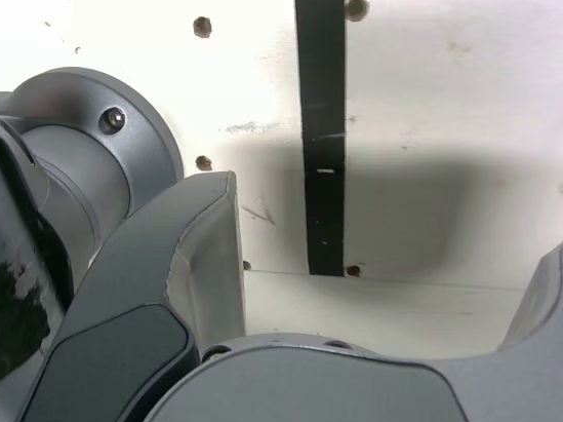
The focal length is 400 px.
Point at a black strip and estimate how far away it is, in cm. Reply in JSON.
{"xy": [318, 2], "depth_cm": 15.8}
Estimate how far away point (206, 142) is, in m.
0.204
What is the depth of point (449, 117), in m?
0.170
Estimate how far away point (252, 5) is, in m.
0.164
